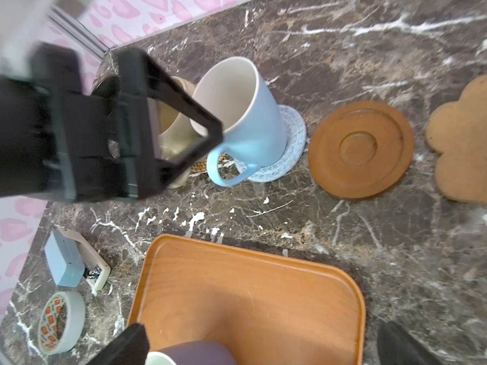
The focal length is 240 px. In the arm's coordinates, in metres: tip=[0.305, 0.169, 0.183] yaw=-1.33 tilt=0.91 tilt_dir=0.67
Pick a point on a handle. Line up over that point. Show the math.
Handle: at (232, 181)
Spot straight below the gripper: (341, 306)
Gap right in the image ≈ -0.092 m
Gap up in the image ≈ 0.120 m
Image right, in the arm's axes = (cos(yaw), sin(yaw)) = (cos(-1.33), sin(-1.33)) = (0.238, -0.971)
Image up, in the arm's axes = (-sin(yaw), cos(yaw)) = (0.971, 0.238)
Move = gap right × image right + gap up × image up = -0.092 × (0.238, -0.971) + 0.120 × (0.971, 0.238) = (0.095, 0.118) m
Target = tip + move = (0.305, 0.169) + (0.095, 0.118) = (0.400, 0.287) m
Length of the move = √(0.095² + 0.118²) = 0.151 m
Lined up already (within 0.02 m)? 0.151 ≥ 0.02, so no
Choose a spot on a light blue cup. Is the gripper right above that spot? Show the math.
Light blue cup: at (232, 91)
Spot straight below the gripper: (341, 306)
Gap right in the image ≈ -0.084 m
Gap up in the image ≈ 0.217 m
Image right, in the arm's axes = (cos(yaw), sin(yaw)) = (cos(-1.33), sin(-1.33)) = (0.238, -0.971)
Image up, in the arm's axes = (-sin(yaw), cos(yaw)) = (0.971, 0.238)
Move = gap right × image right + gap up × image up = -0.084 × (0.238, -0.971) + 0.217 × (0.971, 0.238) = (0.191, 0.133) m
Target = tip + move = (0.305, 0.169) + (0.191, 0.133) = (0.496, 0.302) m
Length of the move = √(0.191² + 0.133²) = 0.233 m
Lined up (within 0.02 m)? 0.233 ≥ 0.02, so no
